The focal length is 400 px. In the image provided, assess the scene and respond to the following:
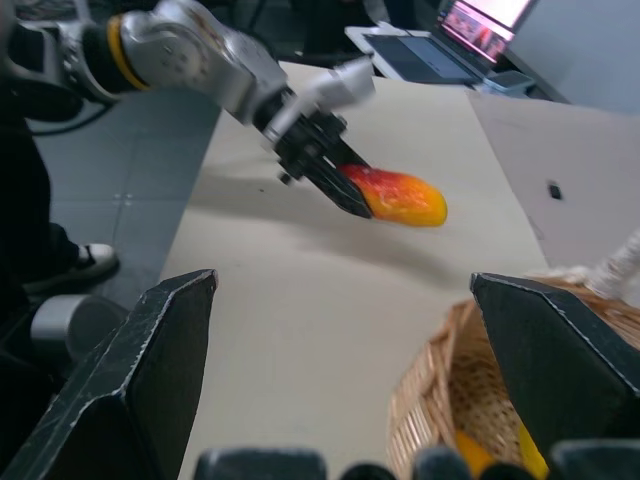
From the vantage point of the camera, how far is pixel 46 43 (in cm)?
32.1

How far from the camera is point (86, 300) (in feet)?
1.36

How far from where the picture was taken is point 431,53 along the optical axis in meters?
1.15

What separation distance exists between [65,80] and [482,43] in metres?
1.09

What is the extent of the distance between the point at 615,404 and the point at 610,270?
23.4 centimetres

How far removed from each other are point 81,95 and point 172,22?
0.12 meters

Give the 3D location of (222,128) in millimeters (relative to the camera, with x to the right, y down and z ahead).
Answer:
(-117, -140, 494)

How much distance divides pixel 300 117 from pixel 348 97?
43mm

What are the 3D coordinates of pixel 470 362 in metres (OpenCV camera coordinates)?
(0.114, 0.090, 0.290)

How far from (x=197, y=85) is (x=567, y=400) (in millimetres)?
346

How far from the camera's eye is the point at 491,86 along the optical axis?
1.09 m

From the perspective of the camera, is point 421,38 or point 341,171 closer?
point 341,171

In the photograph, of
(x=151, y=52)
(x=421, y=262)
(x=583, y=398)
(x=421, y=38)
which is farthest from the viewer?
(x=421, y=38)

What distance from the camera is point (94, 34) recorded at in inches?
12.68

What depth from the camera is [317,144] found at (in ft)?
1.10

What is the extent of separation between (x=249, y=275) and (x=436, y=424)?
0.672ft

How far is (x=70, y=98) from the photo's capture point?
0.34m

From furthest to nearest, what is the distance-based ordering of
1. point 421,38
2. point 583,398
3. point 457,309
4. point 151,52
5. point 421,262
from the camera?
1. point 421,38
2. point 421,262
3. point 151,52
4. point 457,309
5. point 583,398

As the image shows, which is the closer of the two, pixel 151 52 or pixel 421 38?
pixel 151 52

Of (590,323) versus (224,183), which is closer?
(590,323)

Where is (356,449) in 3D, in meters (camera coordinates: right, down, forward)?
(0.028, 0.144, 0.270)

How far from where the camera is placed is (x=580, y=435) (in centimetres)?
6.6

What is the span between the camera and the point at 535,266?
0.42m
